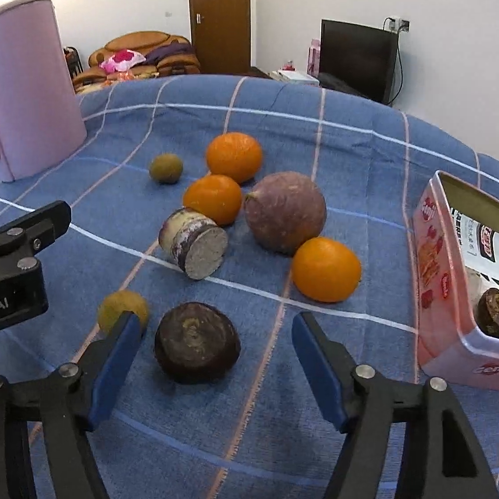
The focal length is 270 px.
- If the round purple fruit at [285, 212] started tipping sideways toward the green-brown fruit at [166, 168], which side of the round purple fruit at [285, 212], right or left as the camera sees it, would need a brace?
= left
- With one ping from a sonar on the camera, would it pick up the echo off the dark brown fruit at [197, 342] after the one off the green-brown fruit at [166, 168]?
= no
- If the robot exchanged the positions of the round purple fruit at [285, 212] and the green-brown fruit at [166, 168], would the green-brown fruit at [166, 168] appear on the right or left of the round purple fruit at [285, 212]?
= right
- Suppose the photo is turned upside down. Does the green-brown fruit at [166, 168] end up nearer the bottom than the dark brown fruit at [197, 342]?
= yes
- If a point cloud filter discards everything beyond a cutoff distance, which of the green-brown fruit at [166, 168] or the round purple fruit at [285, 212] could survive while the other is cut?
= the round purple fruit
